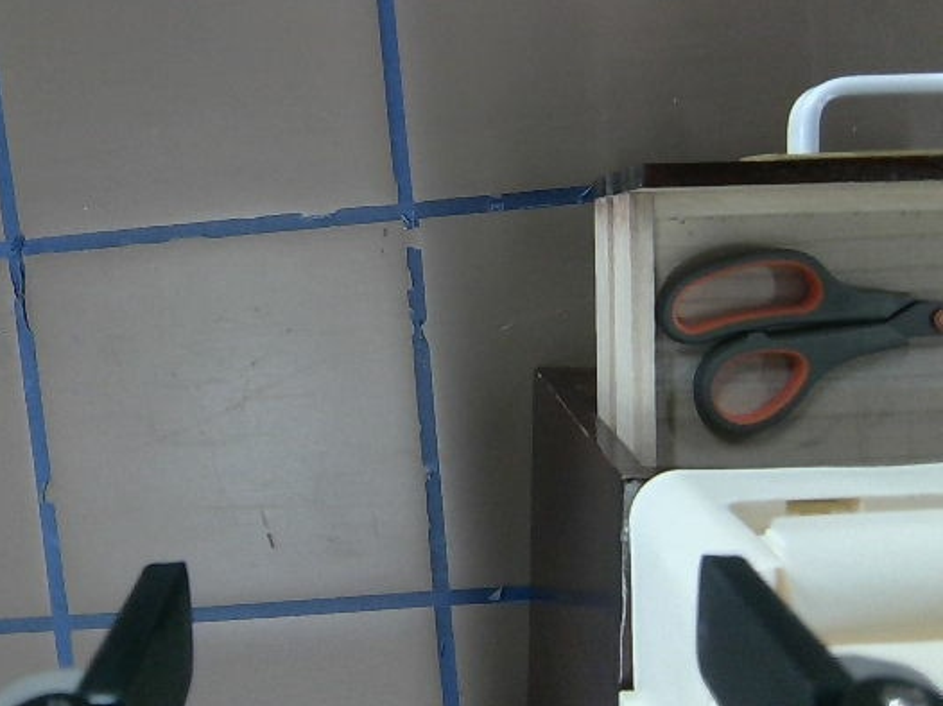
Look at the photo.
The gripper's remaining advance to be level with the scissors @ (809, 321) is 7.9 inches.
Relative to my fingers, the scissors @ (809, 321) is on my right.
